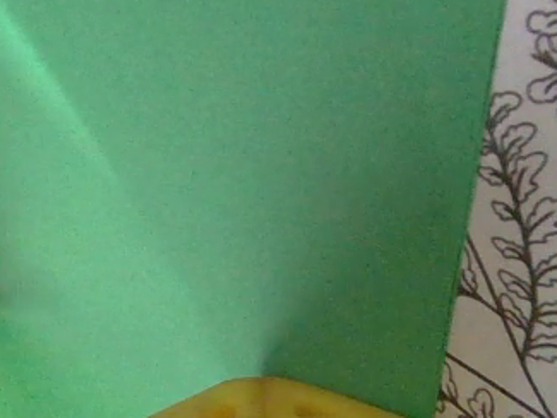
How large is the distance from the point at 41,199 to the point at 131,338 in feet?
0.096

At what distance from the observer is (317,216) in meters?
0.078

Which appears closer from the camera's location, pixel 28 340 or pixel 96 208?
pixel 96 208

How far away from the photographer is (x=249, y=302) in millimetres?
91

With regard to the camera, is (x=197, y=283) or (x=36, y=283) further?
(x=36, y=283)

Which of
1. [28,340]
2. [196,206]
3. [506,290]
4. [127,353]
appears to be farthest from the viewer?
[28,340]

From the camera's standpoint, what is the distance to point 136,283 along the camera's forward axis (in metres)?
0.107

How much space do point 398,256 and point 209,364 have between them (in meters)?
0.041

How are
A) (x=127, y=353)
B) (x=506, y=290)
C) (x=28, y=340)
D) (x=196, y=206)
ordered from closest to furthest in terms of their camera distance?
(x=506, y=290) → (x=196, y=206) → (x=127, y=353) → (x=28, y=340)

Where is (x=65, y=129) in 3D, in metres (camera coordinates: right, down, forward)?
(-0.034, -0.013, 0.105)

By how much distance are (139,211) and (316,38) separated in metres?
0.043

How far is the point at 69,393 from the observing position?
5.34 inches

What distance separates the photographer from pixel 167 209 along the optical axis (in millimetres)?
96

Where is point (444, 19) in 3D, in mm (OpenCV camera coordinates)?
(15, -17, 60)

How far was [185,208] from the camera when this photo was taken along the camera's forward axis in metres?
0.093

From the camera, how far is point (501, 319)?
6.7 cm

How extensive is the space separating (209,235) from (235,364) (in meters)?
0.020

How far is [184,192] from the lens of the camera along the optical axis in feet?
0.301

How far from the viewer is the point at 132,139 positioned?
95 millimetres

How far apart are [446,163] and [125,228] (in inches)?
2.21

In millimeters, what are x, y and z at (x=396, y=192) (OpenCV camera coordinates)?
(12, -2, 70)

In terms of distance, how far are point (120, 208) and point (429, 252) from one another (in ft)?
0.170

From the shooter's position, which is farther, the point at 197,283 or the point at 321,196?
the point at 197,283
